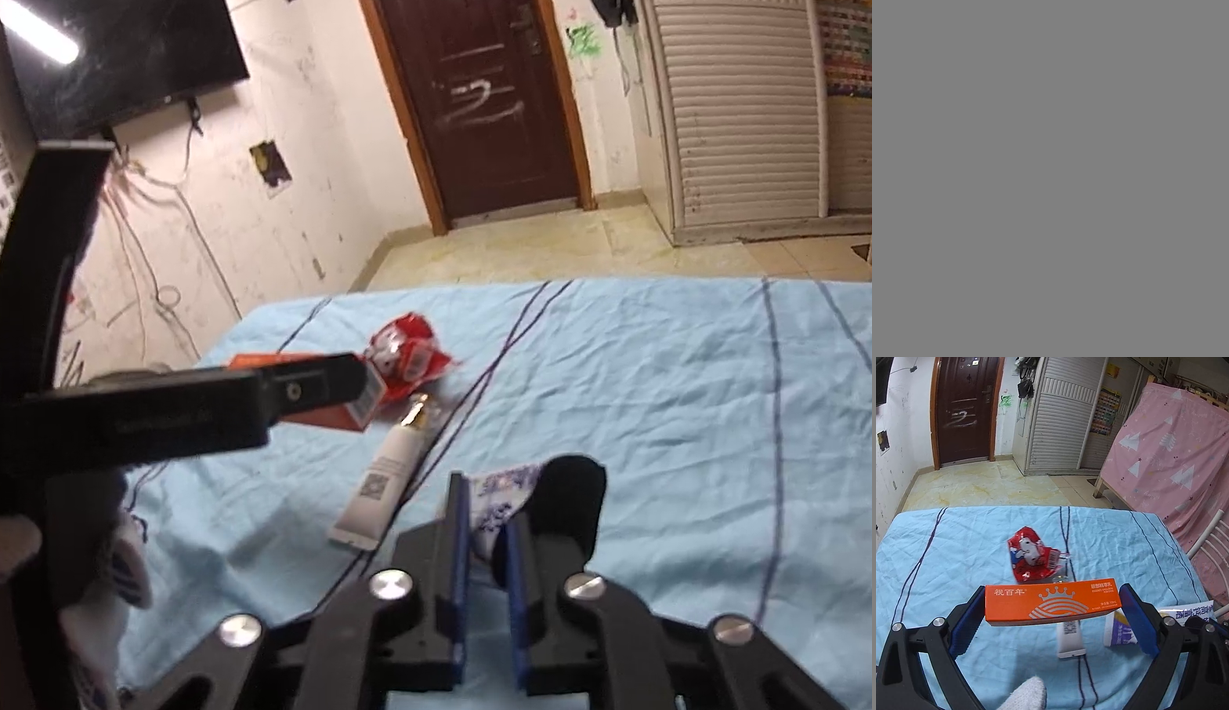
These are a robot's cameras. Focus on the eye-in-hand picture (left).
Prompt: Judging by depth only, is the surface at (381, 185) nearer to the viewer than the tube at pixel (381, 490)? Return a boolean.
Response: False

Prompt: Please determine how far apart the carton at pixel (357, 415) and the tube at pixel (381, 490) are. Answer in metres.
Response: Around 0.053m.

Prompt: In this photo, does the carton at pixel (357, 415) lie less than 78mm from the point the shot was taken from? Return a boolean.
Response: False

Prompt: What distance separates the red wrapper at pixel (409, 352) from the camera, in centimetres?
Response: Depth: 27.8cm.

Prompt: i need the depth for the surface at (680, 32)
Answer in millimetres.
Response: Approximately 1314mm.

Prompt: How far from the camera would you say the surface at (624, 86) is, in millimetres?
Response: That's 1889mm.

